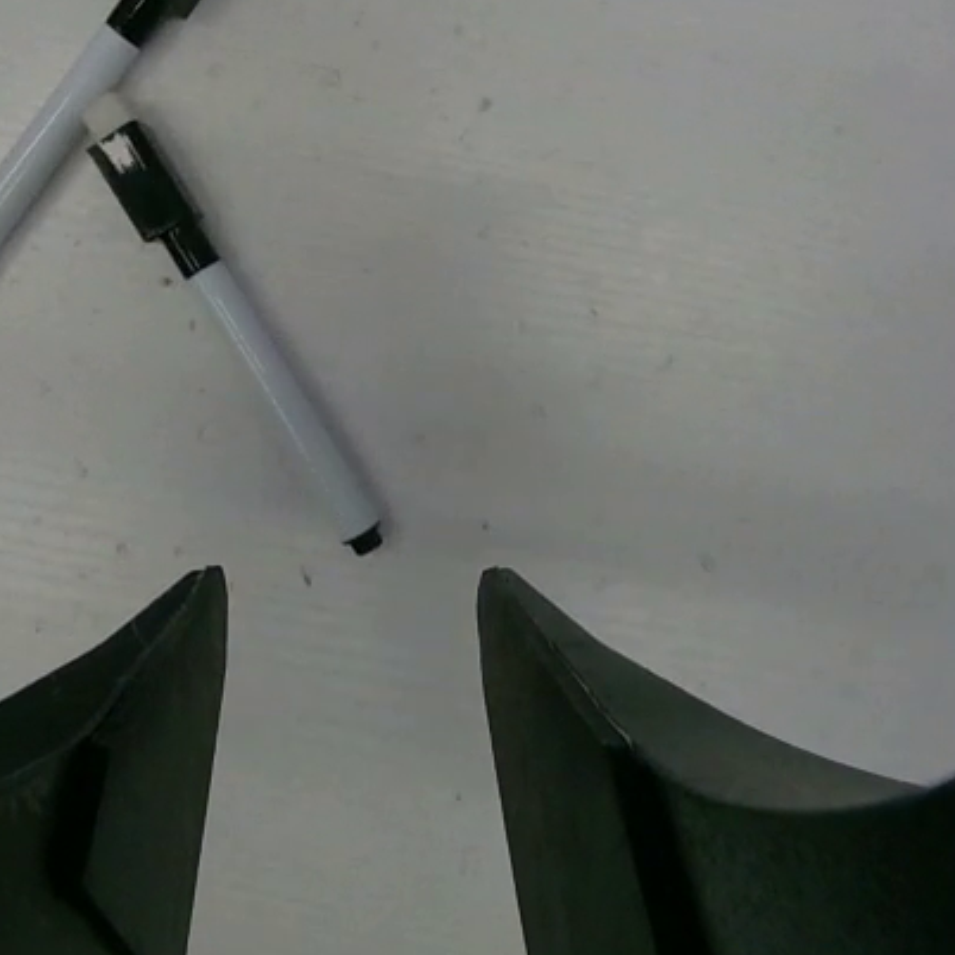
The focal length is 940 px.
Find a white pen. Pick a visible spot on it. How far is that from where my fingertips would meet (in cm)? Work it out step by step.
Where the fingertips would meet: at (349, 538), depth: about 14.9 cm
White pen: at (141, 179), depth: about 19.1 cm
Forward = object depth - fingertip depth = 19.1 - 14.9 = 4.2 cm
Right of the fingertips: about -4.3 cm
Down from the fingertips: about -6.8 cm
Straight-line distance = sqrt(forward^2 + right^2 + down^2) = sqrt(4.2^2 + (-4.3)^2 + (-6.8)^2) = 9.1 cm
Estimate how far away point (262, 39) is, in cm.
19.6
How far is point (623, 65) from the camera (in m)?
0.191
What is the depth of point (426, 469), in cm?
20.9
